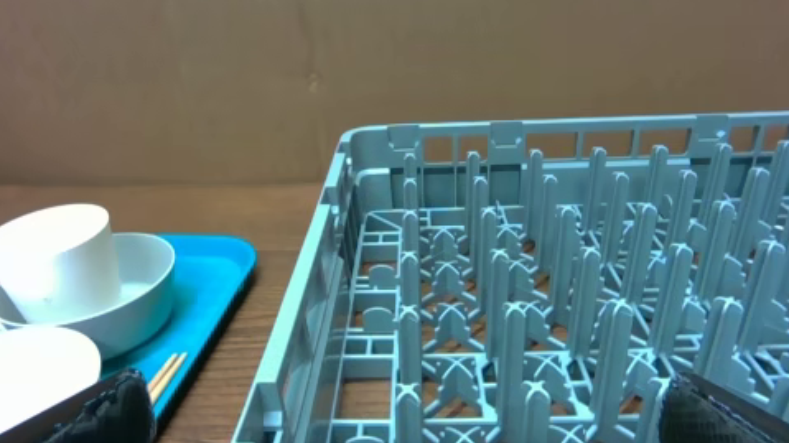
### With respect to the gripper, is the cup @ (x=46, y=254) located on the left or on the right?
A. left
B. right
A

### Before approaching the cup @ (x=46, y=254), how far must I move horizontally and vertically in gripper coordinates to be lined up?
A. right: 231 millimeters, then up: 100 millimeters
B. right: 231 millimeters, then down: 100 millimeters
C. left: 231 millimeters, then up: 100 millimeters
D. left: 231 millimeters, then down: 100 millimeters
D

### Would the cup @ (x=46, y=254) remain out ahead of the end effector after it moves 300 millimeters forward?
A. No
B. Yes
A

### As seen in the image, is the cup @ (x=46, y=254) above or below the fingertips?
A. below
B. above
B

